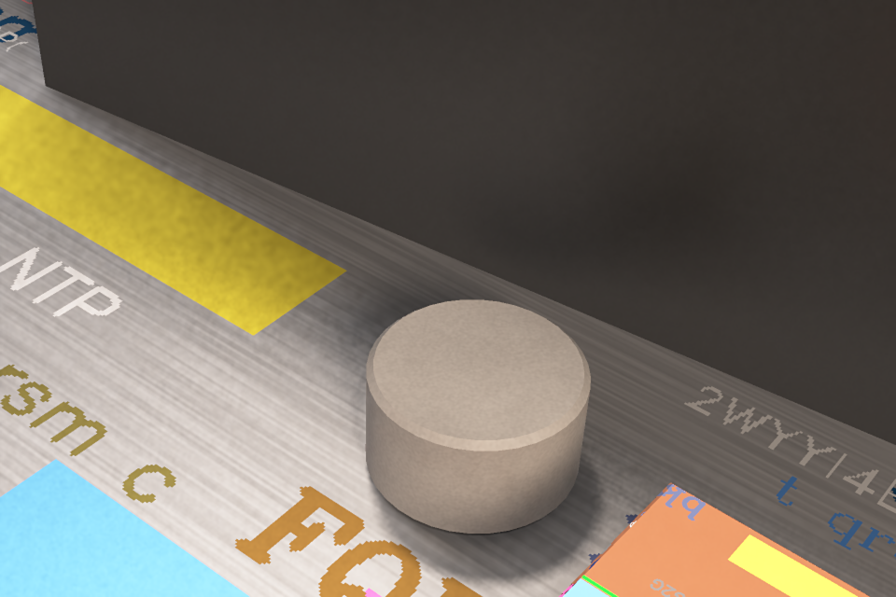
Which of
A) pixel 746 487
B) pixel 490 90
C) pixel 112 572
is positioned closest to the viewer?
pixel 112 572

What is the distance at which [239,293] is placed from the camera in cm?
31.3

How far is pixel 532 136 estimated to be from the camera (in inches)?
11.60

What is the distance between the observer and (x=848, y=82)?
0.248 meters

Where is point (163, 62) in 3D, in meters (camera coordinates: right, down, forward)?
(-0.071, -0.059, 0.348)

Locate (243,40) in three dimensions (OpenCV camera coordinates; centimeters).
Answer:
(-4.8, -6.1, 32.8)

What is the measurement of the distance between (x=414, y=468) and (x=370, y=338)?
0.056m

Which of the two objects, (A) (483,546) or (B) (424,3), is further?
(B) (424,3)

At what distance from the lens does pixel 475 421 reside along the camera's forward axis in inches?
9.81

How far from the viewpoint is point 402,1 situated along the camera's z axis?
11.62 inches

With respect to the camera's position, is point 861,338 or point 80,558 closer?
point 80,558

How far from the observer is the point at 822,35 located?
0.246 metres

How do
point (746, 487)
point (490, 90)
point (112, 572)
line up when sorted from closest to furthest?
point (112, 572)
point (746, 487)
point (490, 90)

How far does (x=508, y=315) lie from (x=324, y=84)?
0.270 feet

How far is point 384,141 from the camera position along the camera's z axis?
0.320m

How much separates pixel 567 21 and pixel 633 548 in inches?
4.45

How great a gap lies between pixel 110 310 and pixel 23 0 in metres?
0.154

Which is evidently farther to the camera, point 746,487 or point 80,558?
point 746,487

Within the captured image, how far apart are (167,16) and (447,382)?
0.446 ft

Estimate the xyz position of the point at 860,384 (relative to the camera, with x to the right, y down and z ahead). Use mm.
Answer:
(84, 18, 281)

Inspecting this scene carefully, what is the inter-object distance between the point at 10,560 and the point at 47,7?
6.62 inches

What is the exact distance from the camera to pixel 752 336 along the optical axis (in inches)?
11.41

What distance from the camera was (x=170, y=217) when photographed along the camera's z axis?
1.099ft
